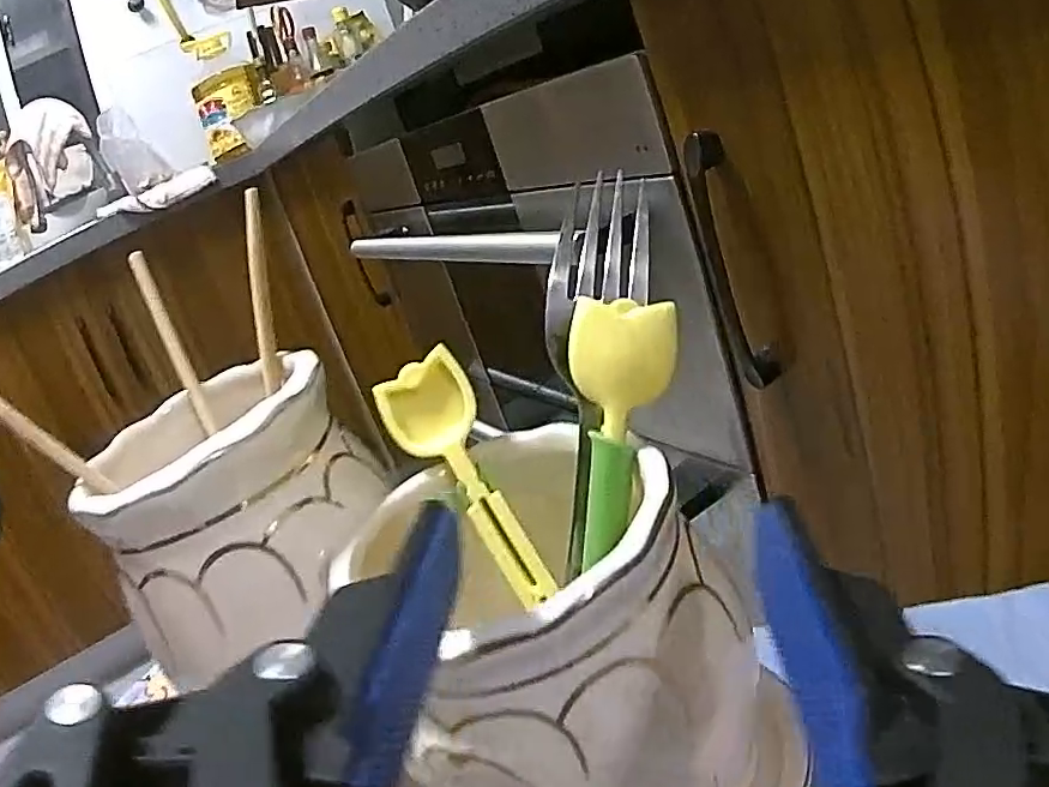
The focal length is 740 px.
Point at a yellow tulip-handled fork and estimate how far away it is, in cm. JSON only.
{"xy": [620, 335], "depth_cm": 16.2}
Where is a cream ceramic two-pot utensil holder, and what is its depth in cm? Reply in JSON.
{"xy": [227, 529], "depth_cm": 15.2}
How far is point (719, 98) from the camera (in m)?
0.369
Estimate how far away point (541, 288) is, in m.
0.615
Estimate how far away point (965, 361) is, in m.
0.319
